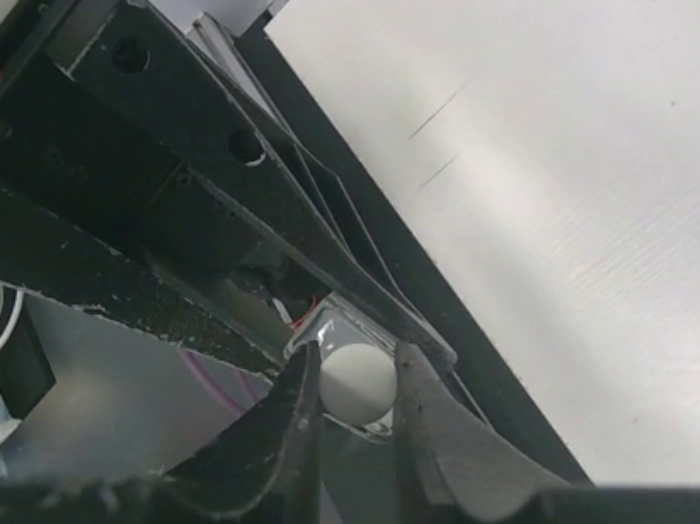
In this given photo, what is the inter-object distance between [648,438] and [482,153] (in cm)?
22.3

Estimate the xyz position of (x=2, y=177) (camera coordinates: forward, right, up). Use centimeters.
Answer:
(14.6, -7.5, 1.8)

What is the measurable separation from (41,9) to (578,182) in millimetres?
370

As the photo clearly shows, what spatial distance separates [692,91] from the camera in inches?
16.40

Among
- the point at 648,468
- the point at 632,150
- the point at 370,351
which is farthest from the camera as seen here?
the point at 632,150

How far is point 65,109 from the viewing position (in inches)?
5.89

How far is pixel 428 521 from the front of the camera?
0.204ft

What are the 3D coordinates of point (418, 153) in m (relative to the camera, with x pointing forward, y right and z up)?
(0.514, 0.053, 0.083)

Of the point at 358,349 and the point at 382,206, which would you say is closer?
the point at 358,349

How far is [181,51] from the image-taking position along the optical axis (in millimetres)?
145

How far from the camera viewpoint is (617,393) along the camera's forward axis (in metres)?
0.400

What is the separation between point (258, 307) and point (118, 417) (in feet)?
1.618

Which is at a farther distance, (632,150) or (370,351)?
(632,150)

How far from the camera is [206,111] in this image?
0.152 m

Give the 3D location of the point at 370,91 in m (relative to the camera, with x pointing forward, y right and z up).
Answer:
(0.553, 0.017, 0.141)

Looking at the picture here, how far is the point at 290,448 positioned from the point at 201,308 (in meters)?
0.085

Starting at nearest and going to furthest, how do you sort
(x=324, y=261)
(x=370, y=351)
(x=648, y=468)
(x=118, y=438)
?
(x=370, y=351), (x=324, y=261), (x=648, y=468), (x=118, y=438)

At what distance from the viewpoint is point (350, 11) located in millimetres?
586

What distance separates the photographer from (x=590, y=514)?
33 mm

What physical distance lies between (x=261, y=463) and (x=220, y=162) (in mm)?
91

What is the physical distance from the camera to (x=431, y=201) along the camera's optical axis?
49.9cm

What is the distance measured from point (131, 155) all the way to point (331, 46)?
45.5 cm

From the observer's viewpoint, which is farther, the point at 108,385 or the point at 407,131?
the point at 108,385
